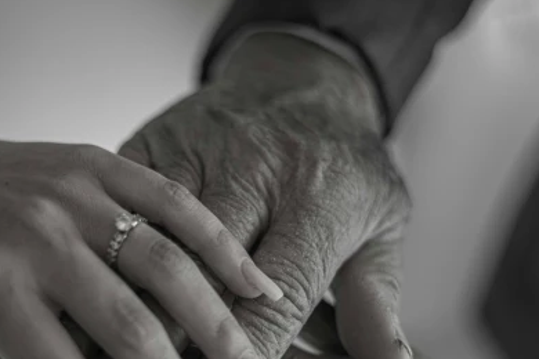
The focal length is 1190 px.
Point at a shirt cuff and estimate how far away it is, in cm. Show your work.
Location: (308, 37)
Opposite edges: (230, 36), (375, 82)
Apparent size = √((375 − 230)² + (82 − 36)²) = 152 px
Real size ≈ 5.8 cm
Distance from the camera = focal length × real size ÷ apparent size = 1190 × 5.8 ÷ 152 = 45.4 cm
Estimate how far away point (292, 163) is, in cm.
38.8
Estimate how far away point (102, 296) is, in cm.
32.9
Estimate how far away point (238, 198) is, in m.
0.37
